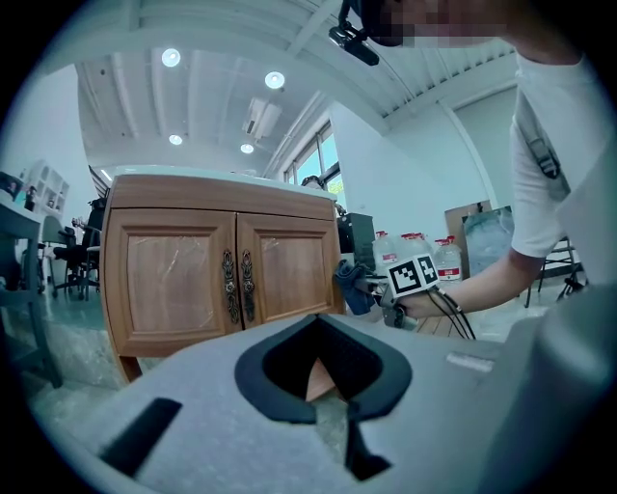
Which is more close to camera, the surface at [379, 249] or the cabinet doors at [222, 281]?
The cabinet doors at [222, 281].
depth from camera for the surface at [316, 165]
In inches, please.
Approx. 175.1 inches.
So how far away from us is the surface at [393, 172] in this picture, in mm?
Approx. 2117 millimetres.
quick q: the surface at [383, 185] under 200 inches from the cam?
Yes.
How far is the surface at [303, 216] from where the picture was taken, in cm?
Approx. 37.9 centimetres.
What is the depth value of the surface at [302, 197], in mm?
Approx. 387 millimetres.
